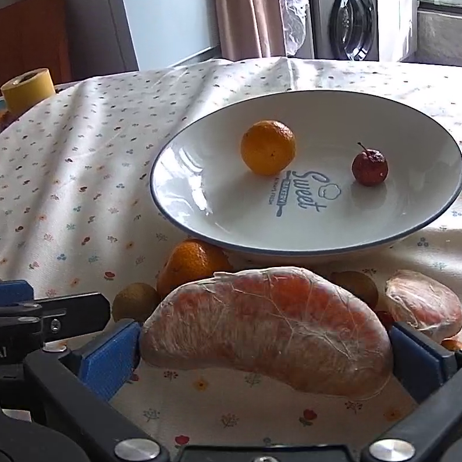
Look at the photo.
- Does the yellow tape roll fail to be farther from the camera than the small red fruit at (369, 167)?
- no
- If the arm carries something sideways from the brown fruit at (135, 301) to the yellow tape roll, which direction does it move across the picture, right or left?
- left
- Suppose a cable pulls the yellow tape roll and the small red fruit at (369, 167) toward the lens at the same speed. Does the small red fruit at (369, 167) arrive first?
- yes
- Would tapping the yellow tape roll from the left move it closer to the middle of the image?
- yes
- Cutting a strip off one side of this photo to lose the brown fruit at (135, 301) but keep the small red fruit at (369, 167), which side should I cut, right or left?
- left
